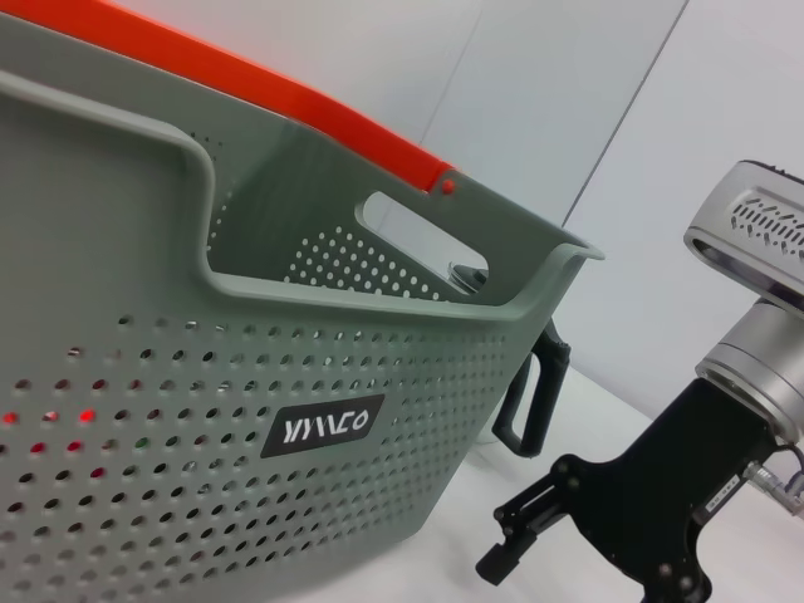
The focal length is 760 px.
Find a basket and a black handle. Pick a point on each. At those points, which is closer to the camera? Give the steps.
Basket: at (228, 430), depth ~ 25.2 cm
Black handle: at (550, 351), depth ~ 55.7 cm
Comparison: 25.2 < 55.7
Closer to the camera: basket
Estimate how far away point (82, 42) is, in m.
0.405
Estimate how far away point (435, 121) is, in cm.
66.5
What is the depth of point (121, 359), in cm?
20.9
